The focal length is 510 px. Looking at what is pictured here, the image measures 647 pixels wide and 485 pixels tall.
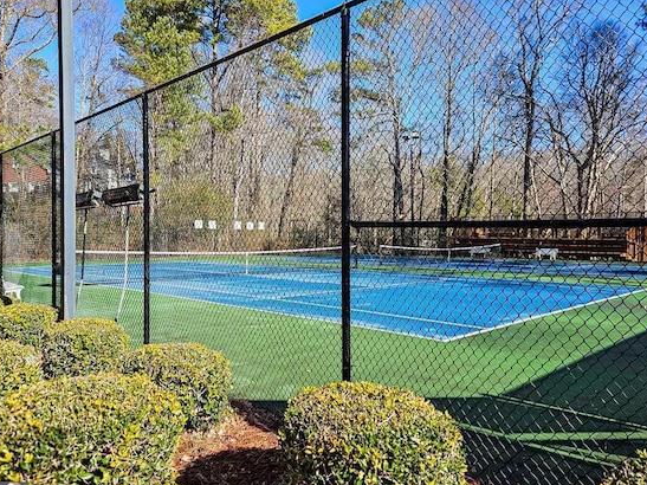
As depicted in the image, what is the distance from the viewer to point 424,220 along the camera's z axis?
2.60 m

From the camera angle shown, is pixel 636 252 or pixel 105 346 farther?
pixel 105 346

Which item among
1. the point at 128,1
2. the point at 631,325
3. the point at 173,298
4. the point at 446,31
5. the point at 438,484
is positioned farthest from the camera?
the point at 128,1

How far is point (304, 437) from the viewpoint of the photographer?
1993 millimetres

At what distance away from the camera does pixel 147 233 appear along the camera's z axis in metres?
4.61

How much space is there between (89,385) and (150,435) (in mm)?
430

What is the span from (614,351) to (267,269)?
955cm

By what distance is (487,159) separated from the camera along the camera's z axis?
220 cm

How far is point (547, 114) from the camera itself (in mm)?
1997

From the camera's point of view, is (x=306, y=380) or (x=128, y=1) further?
(x=128, y=1)

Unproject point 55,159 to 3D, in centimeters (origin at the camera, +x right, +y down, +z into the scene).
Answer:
(-330, -103, 621)

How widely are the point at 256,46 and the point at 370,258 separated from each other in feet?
7.17

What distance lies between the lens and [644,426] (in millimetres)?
3388

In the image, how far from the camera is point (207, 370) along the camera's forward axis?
3.07m

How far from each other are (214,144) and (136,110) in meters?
0.88

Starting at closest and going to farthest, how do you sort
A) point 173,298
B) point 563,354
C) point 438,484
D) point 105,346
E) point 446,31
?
1. point 438,484
2. point 446,31
3. point 105,346
4. point 563,354
5. point 173,298

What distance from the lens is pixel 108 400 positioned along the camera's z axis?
2.11 m

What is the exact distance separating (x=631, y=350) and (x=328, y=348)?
3379 mm

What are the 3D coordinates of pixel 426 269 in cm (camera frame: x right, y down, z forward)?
(268, 69, 1326)

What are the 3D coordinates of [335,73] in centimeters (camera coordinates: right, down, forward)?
(7, -102, 303)

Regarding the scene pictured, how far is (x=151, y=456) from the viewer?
80.4 inches

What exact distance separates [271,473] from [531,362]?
3.32 metres

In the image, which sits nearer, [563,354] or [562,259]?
[562,259]
